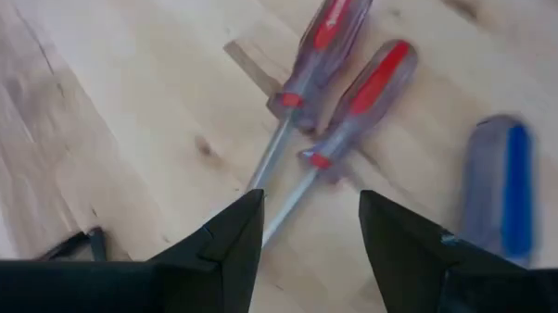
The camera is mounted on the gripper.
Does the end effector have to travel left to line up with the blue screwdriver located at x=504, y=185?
no
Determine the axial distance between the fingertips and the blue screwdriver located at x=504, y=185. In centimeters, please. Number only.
2.0
